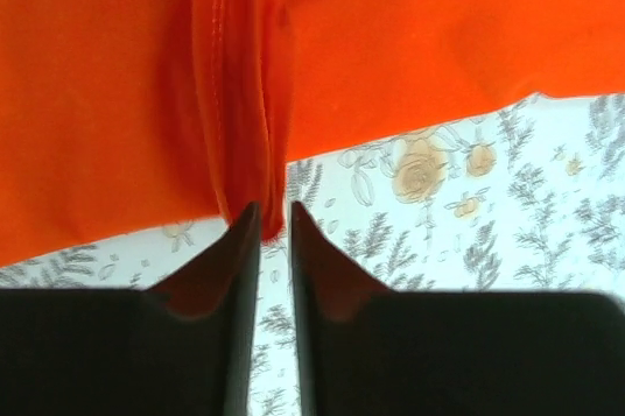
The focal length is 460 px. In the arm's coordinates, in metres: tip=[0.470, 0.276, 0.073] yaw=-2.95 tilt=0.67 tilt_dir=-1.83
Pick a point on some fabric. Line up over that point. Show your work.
Fabric: pixel (123, 33)
Where the gripper would land: (262, 195)
Error right in the image: about -0.041 m
Error up in the image: about 0.055 m
Image right, in the arm's axes = (cos(yaw), sin(yaw)) = (cos(-2.95), sin(-2.95)) = (-0.982, -0.190)
Image up, in the arm's axes = (-sin(yaw), cos(yaw)) = (0.190, -0.982)
Move = error right * image right + error up * image up = -0.041 * (-0.982, -0.190) + 0.055 * (0.190, -0.982) = (0.051, -0.046) m
Goal = tip + move = (0.470, 0.276) + (0.051, -0.046) = (0.521, 0.230) m
Distance to move = sqrt(0.051^2 + (-0.046)^2) = 0.069 m
Already lined up (within 0.02 m)? 0.069 >= 0.02, so no
